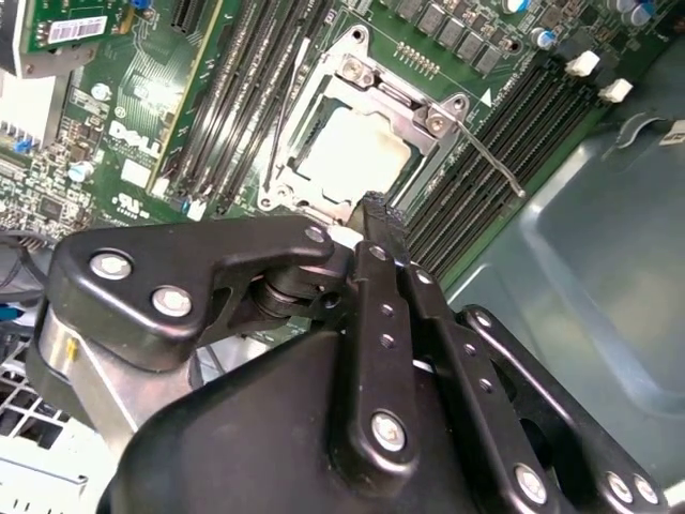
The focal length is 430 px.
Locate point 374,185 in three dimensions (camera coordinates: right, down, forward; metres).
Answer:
(0.017, -0.035, 0.214)

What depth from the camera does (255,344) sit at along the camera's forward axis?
0.960ft

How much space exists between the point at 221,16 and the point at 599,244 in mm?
175

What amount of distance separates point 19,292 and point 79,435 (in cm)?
9.0

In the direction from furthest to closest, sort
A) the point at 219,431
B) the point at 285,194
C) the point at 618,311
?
the point at 285,194, the point at 618,311, the point at 219,431

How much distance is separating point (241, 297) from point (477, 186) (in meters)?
0.16

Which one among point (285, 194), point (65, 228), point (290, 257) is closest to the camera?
point (290, 257)

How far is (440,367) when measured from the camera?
0.09m

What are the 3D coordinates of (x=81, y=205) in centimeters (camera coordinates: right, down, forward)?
(-14.3, -2.8, 23.3)

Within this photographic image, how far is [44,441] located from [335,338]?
23.4 centimetres

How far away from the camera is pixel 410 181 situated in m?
0.22

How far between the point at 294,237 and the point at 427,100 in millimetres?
121

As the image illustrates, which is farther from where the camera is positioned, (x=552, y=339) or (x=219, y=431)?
(x=552, y=339)

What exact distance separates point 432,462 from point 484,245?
0.18 m

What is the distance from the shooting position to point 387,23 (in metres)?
0.18

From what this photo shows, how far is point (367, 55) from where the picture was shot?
0.19 metres

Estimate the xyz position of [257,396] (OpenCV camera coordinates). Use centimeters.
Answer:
(-1.3, 2.2, 6.6)

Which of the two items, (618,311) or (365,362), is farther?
(618,311)

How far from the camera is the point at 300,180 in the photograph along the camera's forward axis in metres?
0.21

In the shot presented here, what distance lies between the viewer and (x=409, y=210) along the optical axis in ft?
0.75

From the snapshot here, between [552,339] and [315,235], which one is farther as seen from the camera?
[552,339]

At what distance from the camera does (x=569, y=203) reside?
0.20 meters

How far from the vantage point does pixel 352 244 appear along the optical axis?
13.2 cm
